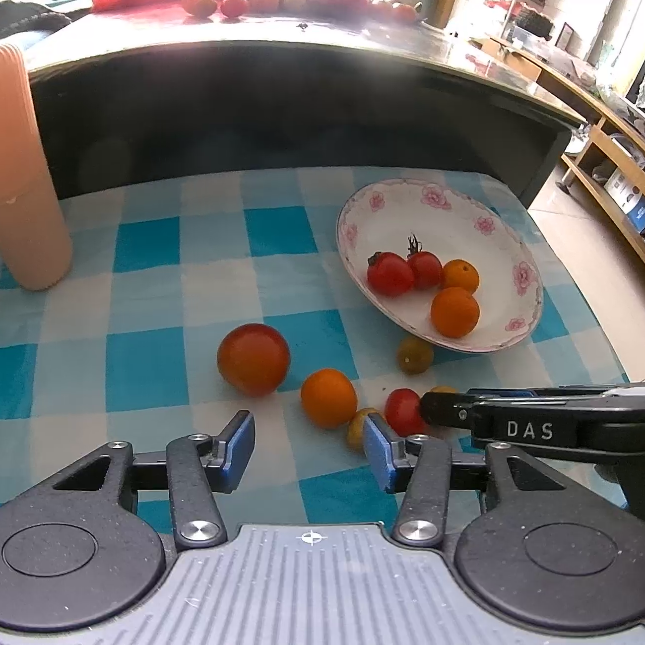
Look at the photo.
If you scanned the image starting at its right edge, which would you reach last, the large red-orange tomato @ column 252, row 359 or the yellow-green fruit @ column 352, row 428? the large red-orange tomato
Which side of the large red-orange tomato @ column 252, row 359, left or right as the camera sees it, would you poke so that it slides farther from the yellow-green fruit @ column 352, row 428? right
